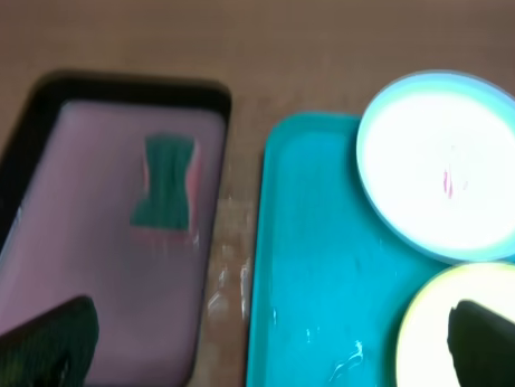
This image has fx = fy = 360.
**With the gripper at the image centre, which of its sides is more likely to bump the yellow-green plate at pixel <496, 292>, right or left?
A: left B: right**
B

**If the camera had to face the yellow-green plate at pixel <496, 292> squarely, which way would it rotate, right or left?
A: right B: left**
A

